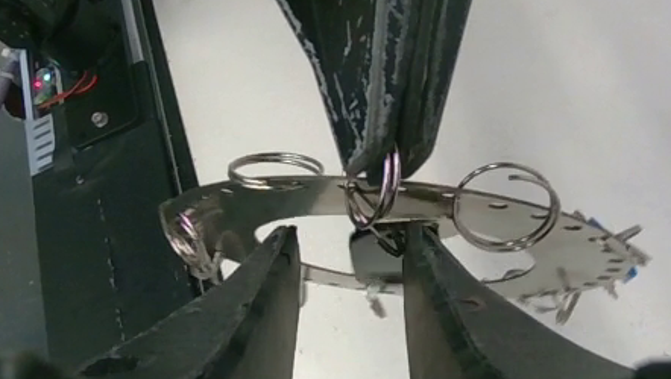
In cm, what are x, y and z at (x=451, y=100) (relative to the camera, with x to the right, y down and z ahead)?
(8.9, -6.8, 49.5)

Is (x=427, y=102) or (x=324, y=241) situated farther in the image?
(x=324, y=241)

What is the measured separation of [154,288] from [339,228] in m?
0.154

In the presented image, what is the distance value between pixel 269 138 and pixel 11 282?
25.1 cm

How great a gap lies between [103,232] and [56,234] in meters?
0.046

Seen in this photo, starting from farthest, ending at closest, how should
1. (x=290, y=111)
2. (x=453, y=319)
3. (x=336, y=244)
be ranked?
(x=290, y=111)
(x=336, y=244)
(x=453, y=319)

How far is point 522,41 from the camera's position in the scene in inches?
19.42

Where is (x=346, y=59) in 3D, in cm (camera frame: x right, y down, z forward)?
(0.2, -2.6, 13.3)

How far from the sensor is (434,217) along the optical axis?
14.9 cm

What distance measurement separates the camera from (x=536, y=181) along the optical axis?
1.488 ft

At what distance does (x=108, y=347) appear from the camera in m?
0.511

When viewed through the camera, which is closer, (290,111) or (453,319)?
(453,319)

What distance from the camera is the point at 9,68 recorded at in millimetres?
630

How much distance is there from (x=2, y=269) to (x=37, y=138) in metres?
0.120

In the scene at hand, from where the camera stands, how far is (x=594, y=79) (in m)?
0.467

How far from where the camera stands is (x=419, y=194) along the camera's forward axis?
0.478 ft

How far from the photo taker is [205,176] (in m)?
0.536

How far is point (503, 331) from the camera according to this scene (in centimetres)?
8.6

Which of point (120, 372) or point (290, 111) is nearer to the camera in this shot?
point (120, 372)

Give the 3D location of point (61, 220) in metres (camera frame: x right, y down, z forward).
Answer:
(-0.232, 0.026, 0.564)

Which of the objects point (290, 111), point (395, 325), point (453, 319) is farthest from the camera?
point (290, 111)

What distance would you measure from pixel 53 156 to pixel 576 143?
0.441 m

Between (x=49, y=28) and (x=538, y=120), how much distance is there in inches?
15.45
